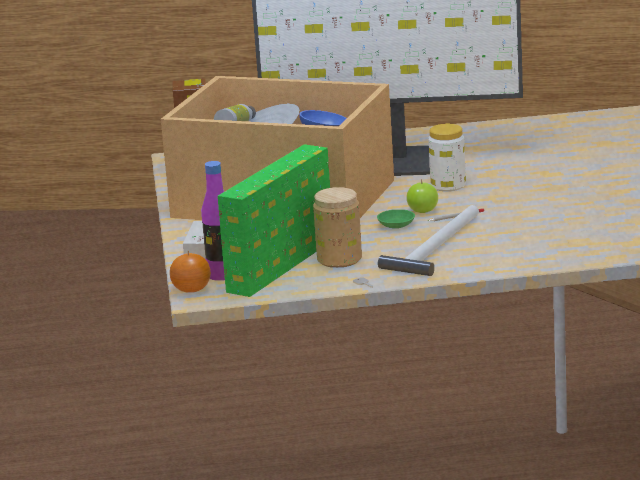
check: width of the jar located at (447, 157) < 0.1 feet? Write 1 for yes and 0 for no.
0
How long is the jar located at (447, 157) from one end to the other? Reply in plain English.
About 0.5 feet, I think.
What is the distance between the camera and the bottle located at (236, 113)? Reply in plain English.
14.0 feet or so.
